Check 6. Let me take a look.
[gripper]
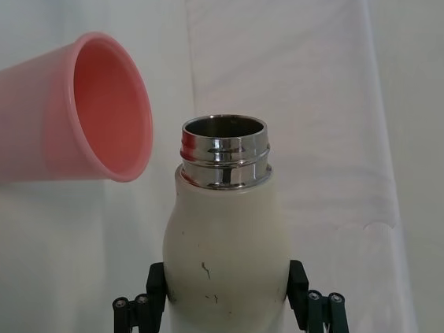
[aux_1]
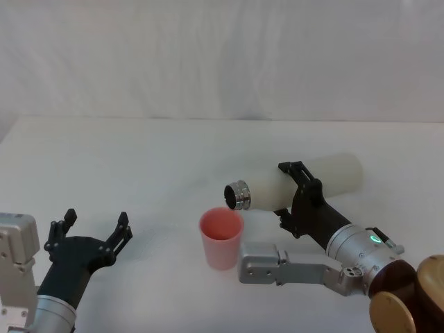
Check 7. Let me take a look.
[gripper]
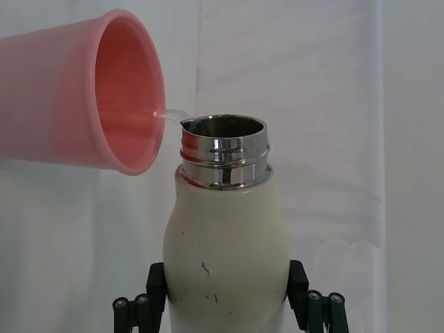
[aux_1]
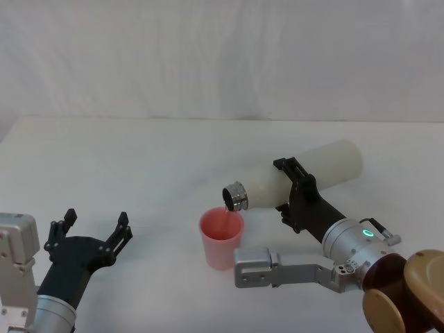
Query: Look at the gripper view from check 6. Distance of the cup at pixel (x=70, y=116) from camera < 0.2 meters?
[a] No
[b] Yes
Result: [b]
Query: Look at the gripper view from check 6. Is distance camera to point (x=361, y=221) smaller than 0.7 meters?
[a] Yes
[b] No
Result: [a]
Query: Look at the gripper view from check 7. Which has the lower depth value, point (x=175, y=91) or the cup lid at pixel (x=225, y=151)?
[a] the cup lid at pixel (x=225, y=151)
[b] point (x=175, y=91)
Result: [a]
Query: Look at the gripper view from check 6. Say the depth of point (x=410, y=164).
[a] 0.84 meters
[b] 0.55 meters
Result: [b]
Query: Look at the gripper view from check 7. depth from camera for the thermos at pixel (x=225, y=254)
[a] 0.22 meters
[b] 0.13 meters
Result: [b]
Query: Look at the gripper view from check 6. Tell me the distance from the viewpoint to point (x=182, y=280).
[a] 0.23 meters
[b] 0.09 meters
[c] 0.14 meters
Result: [c]
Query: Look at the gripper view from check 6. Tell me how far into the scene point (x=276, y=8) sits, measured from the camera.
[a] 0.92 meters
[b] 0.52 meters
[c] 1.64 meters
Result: [b]
